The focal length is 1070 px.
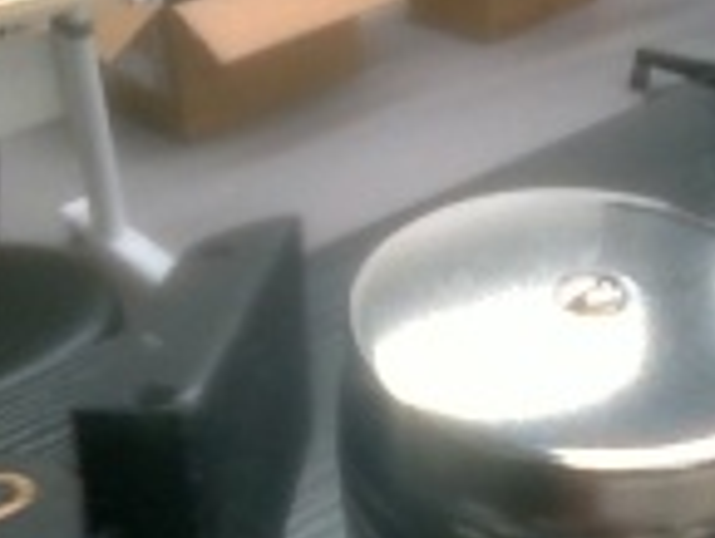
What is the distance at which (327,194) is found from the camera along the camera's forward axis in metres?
2.081

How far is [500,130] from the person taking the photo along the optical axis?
2.292 metres

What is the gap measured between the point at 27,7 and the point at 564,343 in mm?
1180

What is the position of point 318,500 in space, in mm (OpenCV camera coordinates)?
(-6, 40, 186)

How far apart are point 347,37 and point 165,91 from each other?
47.6 cm

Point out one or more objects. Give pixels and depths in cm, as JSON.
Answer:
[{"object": "canister", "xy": [589, 491], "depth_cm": 6.4}]

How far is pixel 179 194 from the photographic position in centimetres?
209.9

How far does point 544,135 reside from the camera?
227.2 centimetres

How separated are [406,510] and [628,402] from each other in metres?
0.016

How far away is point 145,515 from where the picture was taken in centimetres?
7.2

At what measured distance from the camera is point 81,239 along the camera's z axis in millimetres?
1971

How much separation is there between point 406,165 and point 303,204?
24.8 cm

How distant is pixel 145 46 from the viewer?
2.198 metres

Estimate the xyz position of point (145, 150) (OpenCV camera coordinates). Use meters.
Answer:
(-0.429, -0.244, 2.259)

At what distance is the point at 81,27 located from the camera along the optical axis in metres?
1.627
